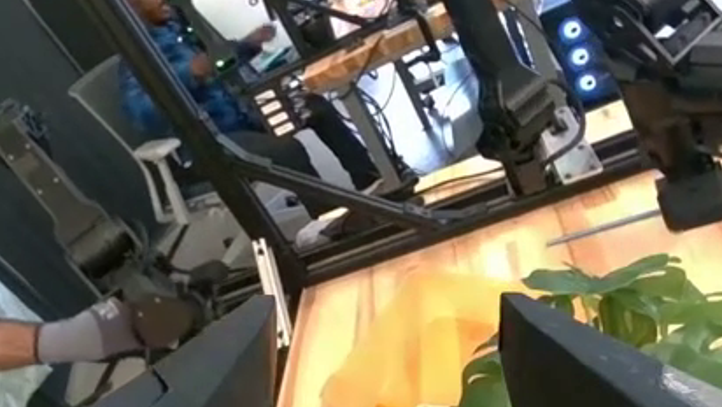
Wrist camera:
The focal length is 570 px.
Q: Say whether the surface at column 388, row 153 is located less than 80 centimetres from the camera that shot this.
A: No
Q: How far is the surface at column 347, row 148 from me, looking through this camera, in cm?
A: 203 centimetres
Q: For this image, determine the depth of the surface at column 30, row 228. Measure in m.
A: 2.80 metres
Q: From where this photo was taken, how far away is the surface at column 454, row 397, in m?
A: 0.57 metres
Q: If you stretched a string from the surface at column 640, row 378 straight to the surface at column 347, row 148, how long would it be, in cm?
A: 197 centimetres
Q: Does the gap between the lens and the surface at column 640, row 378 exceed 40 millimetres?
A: Yes
